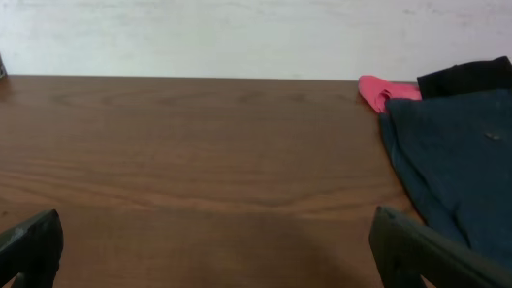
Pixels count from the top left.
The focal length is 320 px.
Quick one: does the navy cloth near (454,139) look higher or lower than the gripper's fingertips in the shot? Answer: Higher.
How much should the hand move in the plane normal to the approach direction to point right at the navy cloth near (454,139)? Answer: Right: 30.4 centimeters / down: 11.5 centimeters.
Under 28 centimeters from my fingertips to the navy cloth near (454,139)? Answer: No.
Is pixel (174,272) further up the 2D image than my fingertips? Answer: No.
